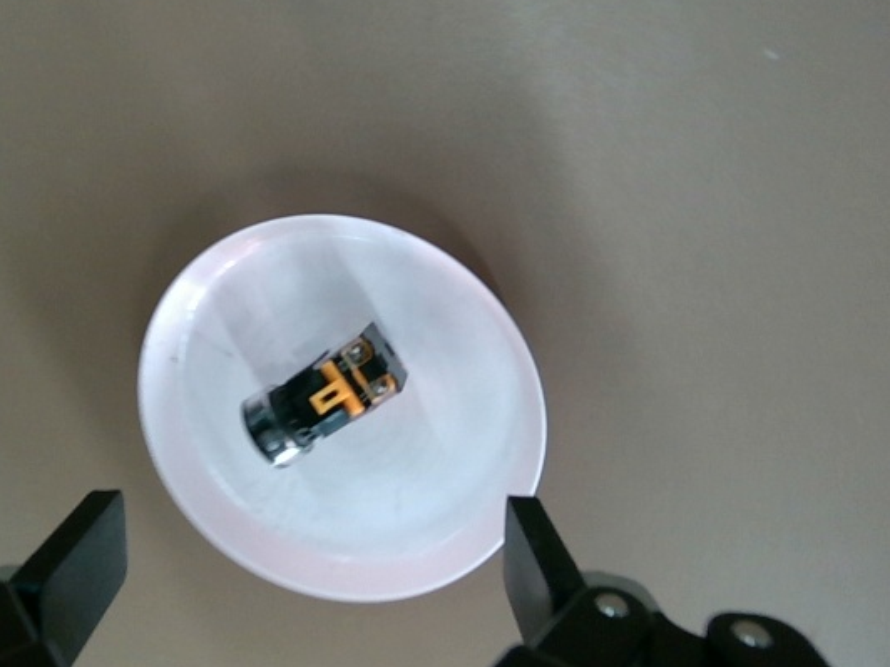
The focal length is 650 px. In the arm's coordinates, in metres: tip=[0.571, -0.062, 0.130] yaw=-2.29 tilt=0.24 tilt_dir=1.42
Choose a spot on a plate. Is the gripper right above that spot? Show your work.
Plate: pixel (387, 514)
Spot straight below the gripper: (384, 365)
Error right in the picture ≈ -0.004 m
Error up in the picture ≈ -0.088 m
Picture right, in the arm's axes = (cos(yaw), sin(yaw)) = (cos(-2.29), sin(-2.29)) = (-0.659, -0.752)
Picture up, in the arm's axes = (-sin(yaw), cos(yaw)) = (0.752, -0.659)
Move = error right × picture right + error up × picture up = -0.004 × (-0.659, -0.752) + (-0.088) × (0.752, -0.659) = (-0.064, 0.061) m
New position = tip + move = (0.571, -0.062) + (-0.064, 0.061) = (0.507, -0.001) m
Length of the move = √((-0.064)² + 0.061²) = 0.088 m
Lined up (within 0.02 m)? 0.088 ≥ 0.02, so no
